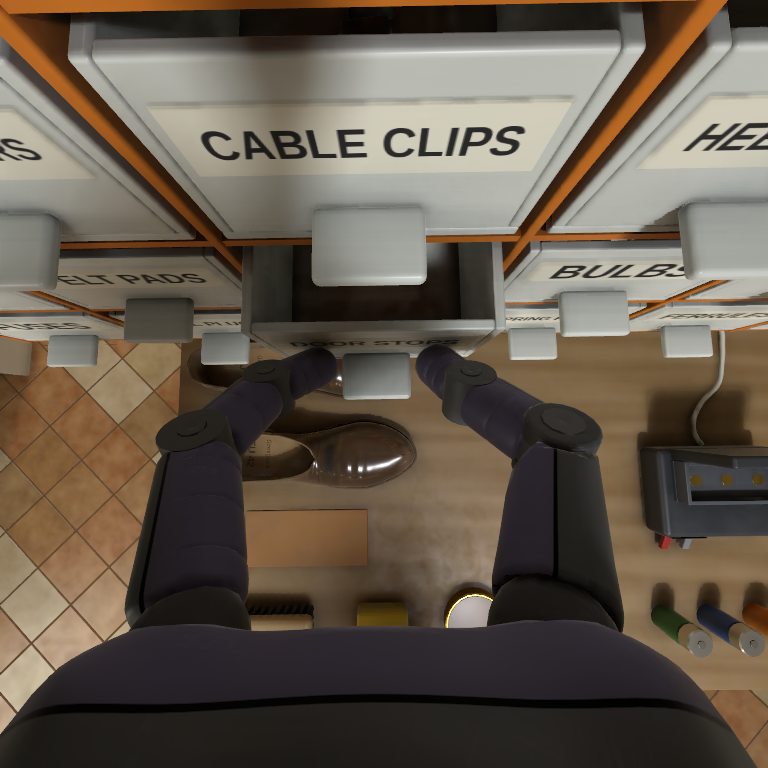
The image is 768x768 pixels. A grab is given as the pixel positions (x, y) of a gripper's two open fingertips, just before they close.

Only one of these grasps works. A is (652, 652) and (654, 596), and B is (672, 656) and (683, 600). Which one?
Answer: B

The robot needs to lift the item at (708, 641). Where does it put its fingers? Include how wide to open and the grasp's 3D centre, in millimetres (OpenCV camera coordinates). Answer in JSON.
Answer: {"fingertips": [[669, 646], [689, 611]], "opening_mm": 54, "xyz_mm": [396, 328, 438]}

